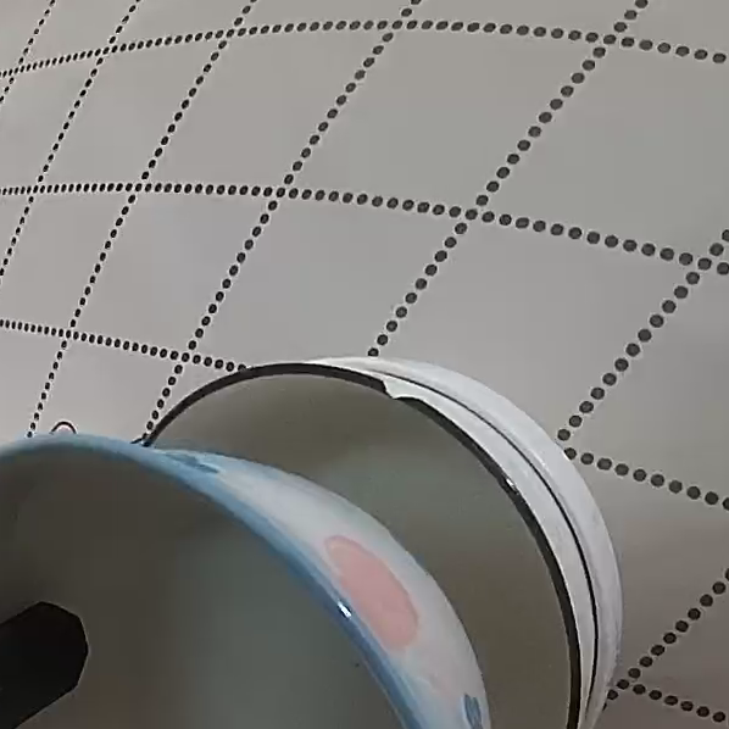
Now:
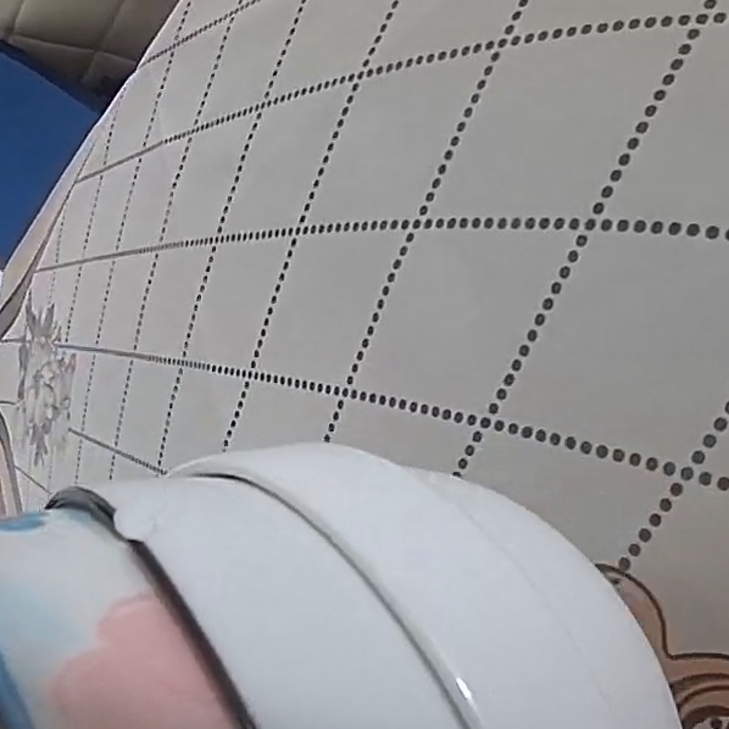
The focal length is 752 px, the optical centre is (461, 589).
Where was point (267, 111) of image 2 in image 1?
[19, 76]
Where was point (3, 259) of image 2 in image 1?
out of view
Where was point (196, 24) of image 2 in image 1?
out of view
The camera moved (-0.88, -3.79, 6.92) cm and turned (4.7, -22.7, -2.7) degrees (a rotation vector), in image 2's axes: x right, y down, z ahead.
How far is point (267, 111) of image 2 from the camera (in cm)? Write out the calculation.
In image 1: (19, 76)
Lens distortion: too large to triangulate
Depth by eye: about 22.7 cm
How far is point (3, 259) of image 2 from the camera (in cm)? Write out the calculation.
In image 1: out of view, so can't triangulate
Depth by eye: about 87.7 cm
